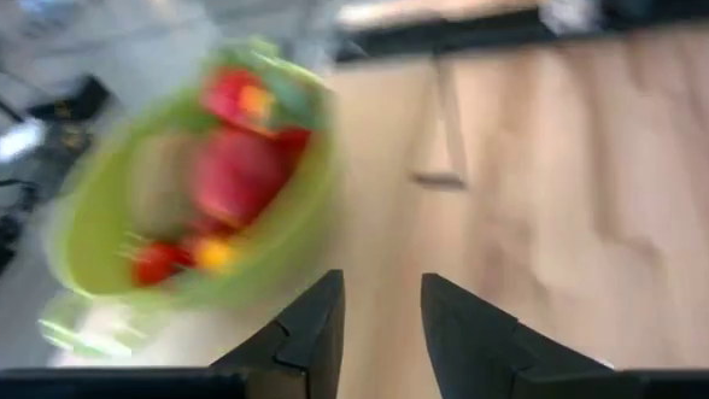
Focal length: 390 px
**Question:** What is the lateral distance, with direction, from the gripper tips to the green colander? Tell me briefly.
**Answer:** Just about 14.6 cm left.

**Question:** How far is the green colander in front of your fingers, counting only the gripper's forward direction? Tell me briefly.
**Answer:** Close to 9.3 cm.

